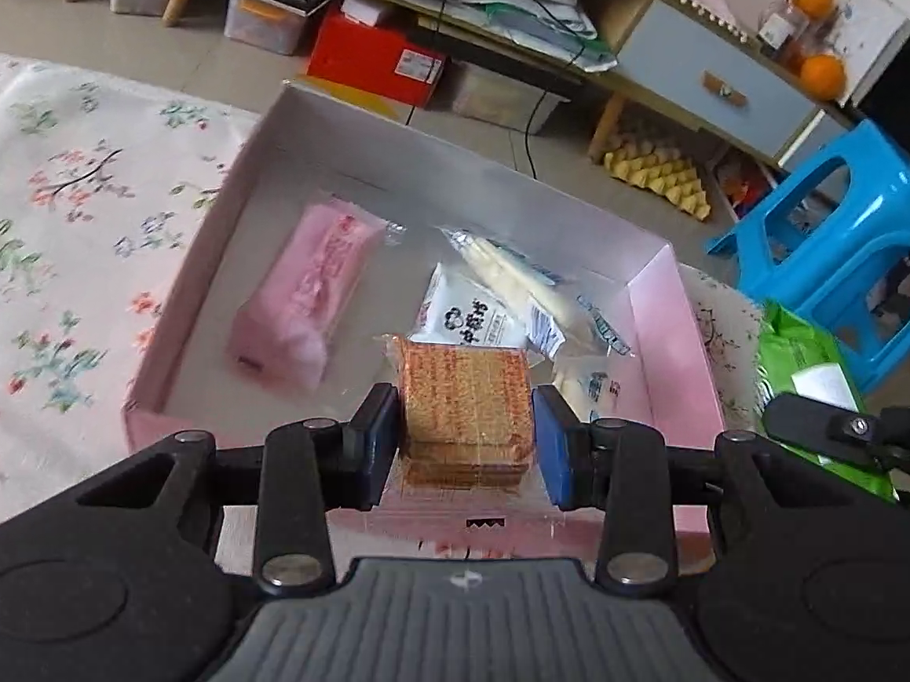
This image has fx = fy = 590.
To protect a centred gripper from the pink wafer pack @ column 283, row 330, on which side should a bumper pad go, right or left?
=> left
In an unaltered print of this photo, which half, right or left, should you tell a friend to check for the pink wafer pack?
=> left
